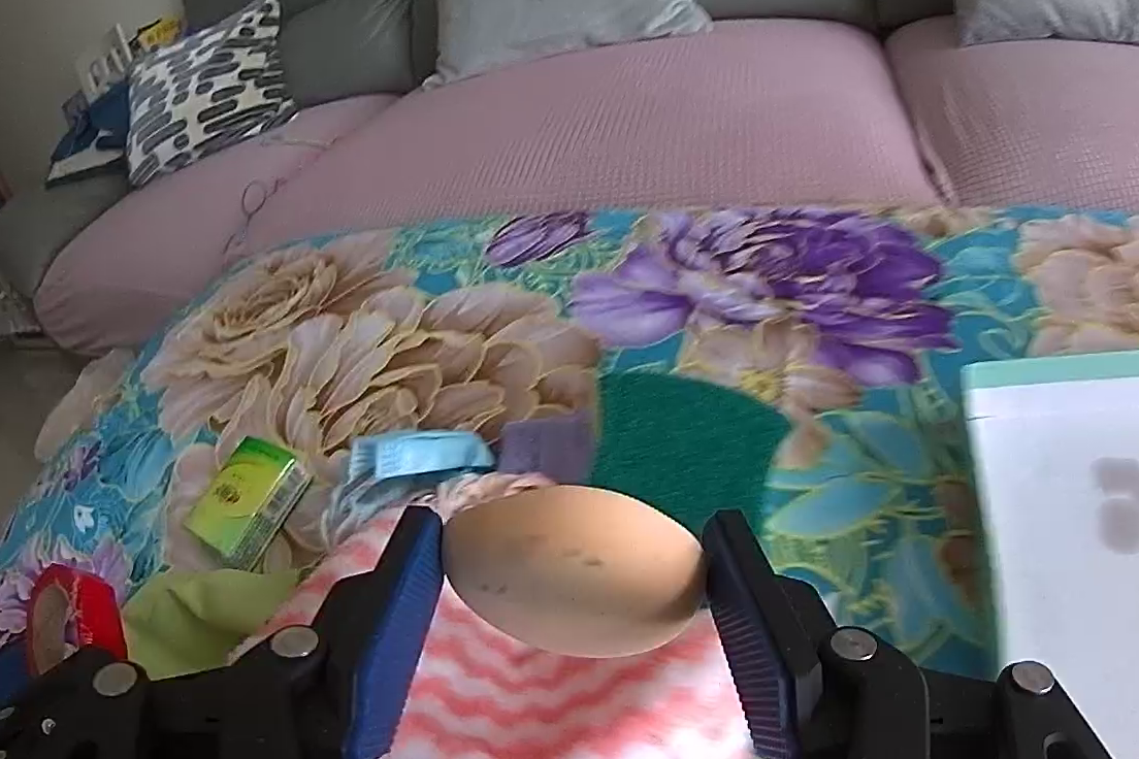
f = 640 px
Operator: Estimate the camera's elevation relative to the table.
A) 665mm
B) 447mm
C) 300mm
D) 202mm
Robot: D
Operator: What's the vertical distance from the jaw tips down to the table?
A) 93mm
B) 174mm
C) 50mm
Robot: A
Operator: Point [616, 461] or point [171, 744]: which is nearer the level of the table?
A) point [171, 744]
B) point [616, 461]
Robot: B
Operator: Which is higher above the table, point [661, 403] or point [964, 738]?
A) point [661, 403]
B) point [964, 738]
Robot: B
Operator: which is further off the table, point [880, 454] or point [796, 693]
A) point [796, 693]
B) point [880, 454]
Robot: A
